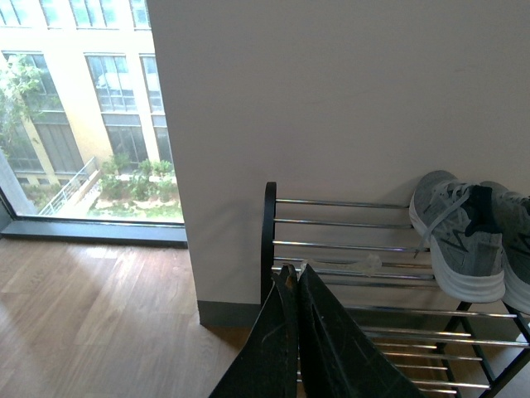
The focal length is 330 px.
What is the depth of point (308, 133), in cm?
53.4
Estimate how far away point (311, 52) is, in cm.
46.2
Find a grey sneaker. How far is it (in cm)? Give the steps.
Pixel: (450, 211)
Edges: (429, 244), (500, 228)
Size in pixels = √((500 − 429)² + (244 − 228)²) = 73 px
Physical size ≈ 9.0 cm
Distance from the camera = focal length × physical size / size in pixels = 330 × 9.0 / 73 = 40.7 cm
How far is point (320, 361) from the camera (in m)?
0.070
